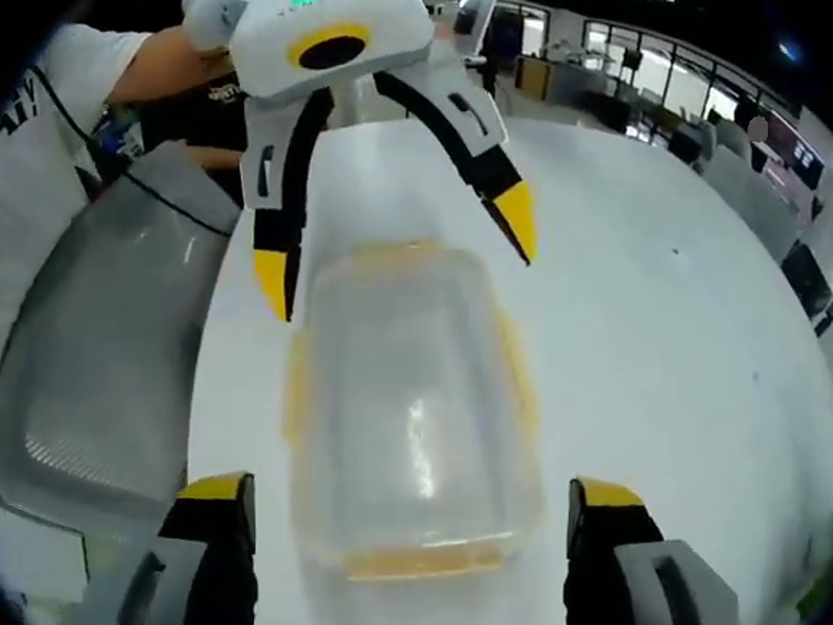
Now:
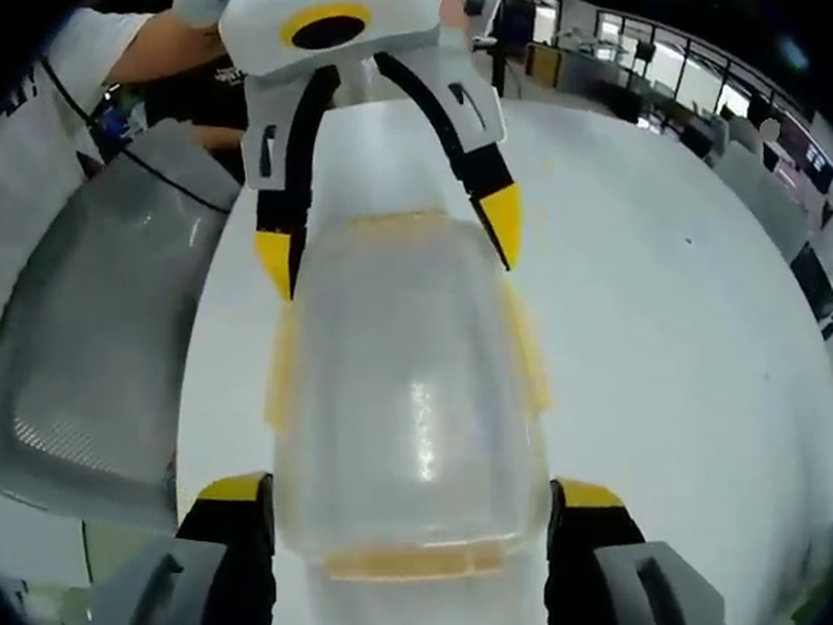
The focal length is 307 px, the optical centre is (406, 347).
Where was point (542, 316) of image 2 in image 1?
[532, 334]
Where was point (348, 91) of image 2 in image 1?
[341, 113]
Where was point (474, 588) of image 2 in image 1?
[475, 589]
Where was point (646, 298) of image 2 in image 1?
[633, 310]
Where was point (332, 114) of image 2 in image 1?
[327, 136]
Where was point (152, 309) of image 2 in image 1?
[157, 331]
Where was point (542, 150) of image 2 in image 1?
[531, 168]
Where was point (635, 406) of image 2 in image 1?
[624, 414]
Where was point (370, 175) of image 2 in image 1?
[366, 199]
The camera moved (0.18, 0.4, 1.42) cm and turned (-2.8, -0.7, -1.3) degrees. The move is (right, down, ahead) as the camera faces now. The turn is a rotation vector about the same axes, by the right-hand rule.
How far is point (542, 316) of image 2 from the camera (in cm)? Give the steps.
Same point in image 1: (532, 334)
Lens distortion: too large to triangulate
Depth by eye ≈ 21.6 cm
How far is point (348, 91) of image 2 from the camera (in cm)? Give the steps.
Same point in image 1: (341, 113)
Lens distortion: too large to triangulate
Depth by eye ≈ 161.5 cm
